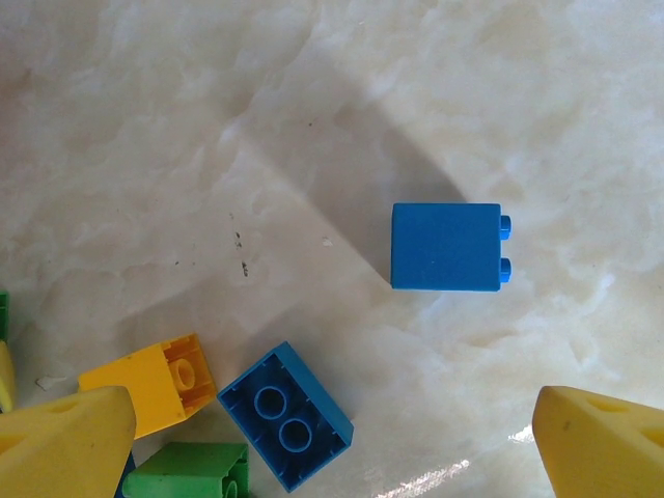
(1) Suppose you stand behind the camera facing the same way. Which shoulder, right or left, is the yellow brick @ (167, 378) farther from?
Solution: right
(2) From the camera's view, which way should the yellow brick @ (167, 378) not be slid if it is meant to get closer to the blue lego @ (280, 405) sideways: left or right?
Solution: left
(3) Gripper's trailing side when heading for the green block @ (185, 469), camera view: left or right?
Solution: right
